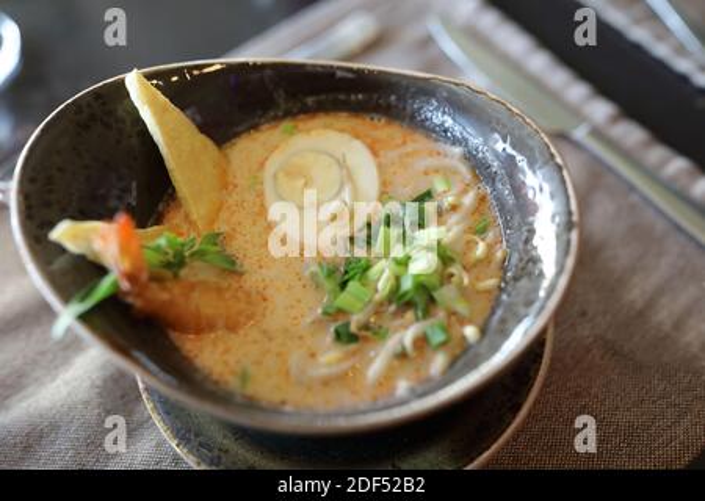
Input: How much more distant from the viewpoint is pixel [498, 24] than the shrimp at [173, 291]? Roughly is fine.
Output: About 0.18 m
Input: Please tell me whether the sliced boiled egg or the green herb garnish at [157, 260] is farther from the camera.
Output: The sliced boiled egg
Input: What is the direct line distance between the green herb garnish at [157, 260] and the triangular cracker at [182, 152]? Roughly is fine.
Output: About 0.06 m
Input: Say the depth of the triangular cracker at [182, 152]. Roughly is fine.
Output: About 0.42 m
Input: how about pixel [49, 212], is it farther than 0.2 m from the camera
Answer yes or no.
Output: Yes
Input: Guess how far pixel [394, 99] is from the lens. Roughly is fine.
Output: About 0.45 m
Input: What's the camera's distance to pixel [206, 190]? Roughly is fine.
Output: About 0.43 m
